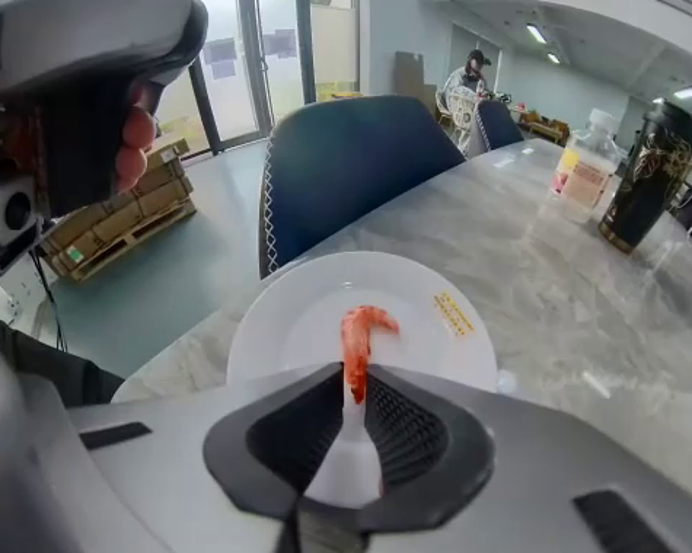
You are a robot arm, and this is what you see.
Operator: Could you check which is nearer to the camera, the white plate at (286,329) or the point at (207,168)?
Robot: The white plate at (286,329)
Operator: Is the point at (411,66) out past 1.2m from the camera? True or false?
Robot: True
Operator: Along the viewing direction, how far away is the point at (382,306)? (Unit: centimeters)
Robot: Approx. 14.4cm
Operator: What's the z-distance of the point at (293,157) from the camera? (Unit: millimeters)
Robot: Approx. 186mm
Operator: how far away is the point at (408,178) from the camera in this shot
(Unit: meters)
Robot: Approx. 0.272m
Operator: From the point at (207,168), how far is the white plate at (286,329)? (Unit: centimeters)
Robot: Approx. 302.7cm
